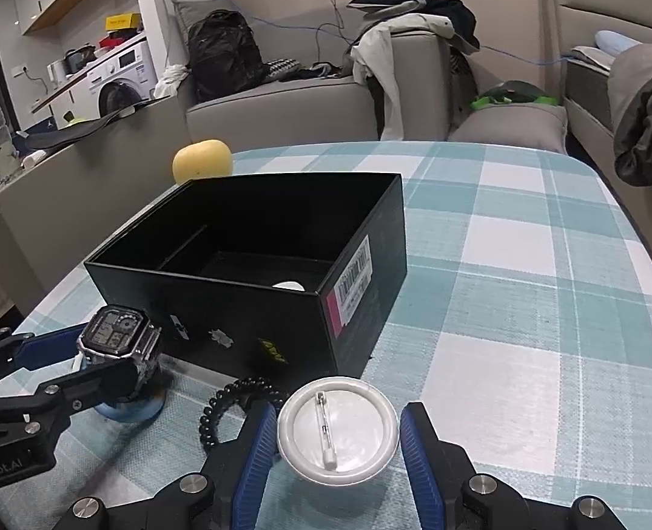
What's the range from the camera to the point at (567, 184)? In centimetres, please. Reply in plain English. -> From the viewpoint of this photo, the point at (567, 184) is 34.8 centimetres away.
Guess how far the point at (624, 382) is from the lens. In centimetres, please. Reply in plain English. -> The depth of the point at (624, 382) is 14.7 centimetres.
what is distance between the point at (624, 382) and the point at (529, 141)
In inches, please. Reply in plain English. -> The 3D distance between the point at (624, 382) and the point at (529, 141) comes to 50.9 inches.
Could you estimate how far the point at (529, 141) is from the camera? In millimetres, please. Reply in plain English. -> The z-distance from the camera to the point at (529, 141) is 1177 millimetres.
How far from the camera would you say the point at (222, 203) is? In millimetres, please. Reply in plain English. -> Looking through the camera, the point at (222, 203) is about 289 millimetres away.
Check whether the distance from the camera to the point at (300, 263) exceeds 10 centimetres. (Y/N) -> Y
